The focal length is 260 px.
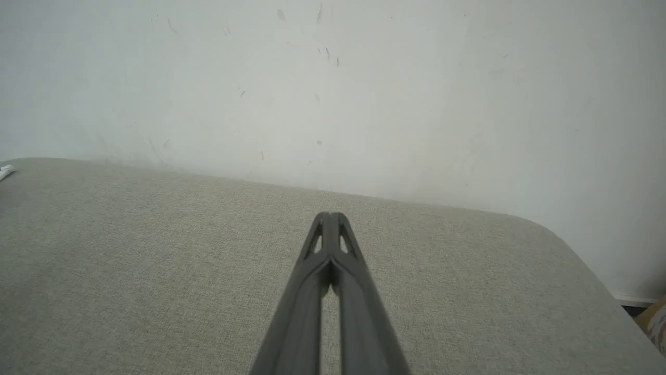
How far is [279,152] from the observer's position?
0.55m

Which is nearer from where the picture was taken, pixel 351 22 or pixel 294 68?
pixel 351 22

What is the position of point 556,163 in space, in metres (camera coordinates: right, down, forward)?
(0.431, -0.046, 0.479)

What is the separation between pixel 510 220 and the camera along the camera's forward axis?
0.44m

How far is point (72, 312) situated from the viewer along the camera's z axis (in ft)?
0.72

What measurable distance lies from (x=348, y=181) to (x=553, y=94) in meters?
0.39

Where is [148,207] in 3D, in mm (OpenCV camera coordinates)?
(-257, 28, 354)

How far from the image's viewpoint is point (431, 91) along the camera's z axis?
17.23 inches

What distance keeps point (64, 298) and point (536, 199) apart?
74.4cm

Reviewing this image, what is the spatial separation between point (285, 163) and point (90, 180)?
0.34 m

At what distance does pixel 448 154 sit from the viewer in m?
0.50

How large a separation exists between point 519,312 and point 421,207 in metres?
0.20

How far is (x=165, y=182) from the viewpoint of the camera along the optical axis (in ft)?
1.39

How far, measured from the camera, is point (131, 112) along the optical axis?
0.53m

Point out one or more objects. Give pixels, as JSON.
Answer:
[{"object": "garment", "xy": [5, 171]}]

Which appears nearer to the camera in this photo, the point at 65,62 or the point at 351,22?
the point at 351,22

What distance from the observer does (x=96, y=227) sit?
30.8 centimetres
